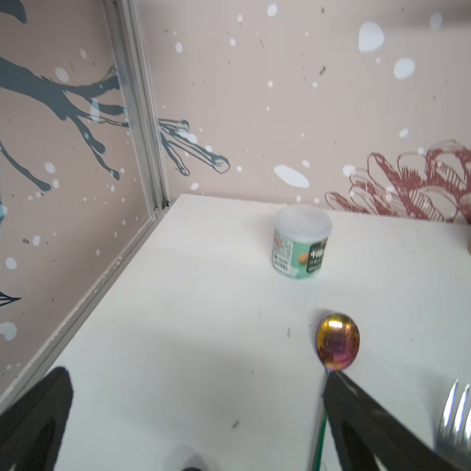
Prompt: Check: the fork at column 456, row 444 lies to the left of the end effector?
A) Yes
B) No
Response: B

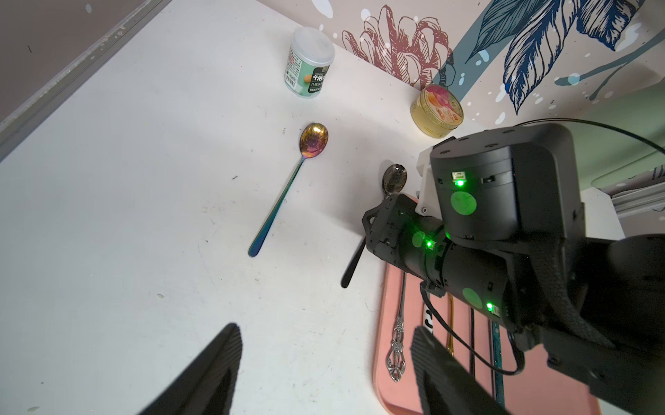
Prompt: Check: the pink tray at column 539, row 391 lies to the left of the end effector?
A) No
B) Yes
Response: A

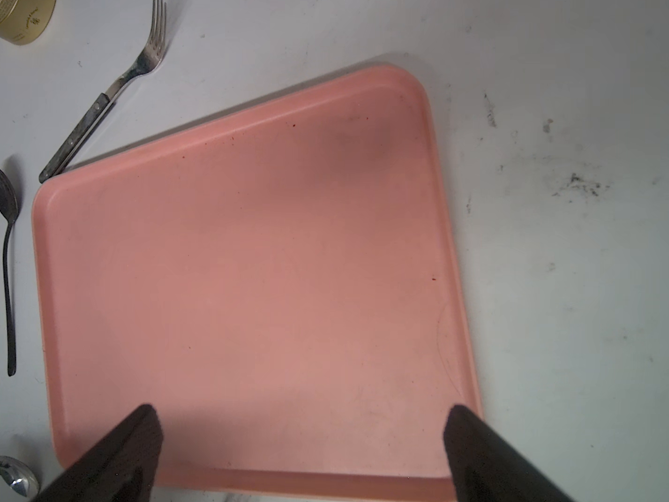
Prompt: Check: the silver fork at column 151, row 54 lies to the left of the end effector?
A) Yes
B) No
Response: A

